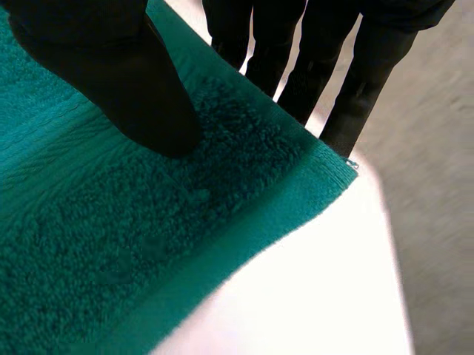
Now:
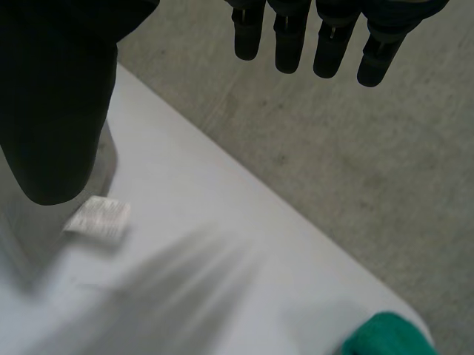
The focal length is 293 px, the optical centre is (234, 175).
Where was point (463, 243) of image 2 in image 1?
[426, 106]
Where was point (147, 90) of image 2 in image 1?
out of view
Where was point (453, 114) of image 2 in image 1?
out of view
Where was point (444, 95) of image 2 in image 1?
out of view
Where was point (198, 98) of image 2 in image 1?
out of view
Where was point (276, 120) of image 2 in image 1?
out of view
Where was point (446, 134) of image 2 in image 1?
out of view
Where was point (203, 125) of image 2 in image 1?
out of view
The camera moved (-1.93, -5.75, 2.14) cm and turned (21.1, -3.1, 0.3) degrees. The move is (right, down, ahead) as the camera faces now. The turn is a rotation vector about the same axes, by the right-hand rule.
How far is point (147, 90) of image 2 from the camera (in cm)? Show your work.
In image 1: out of view, so can't triangulate
Estimated depth ≈ 76.3 cm
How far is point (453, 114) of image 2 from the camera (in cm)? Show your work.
In image 1: out of view, so can't triangulate
Estimated depth ≈ 54.5 cm
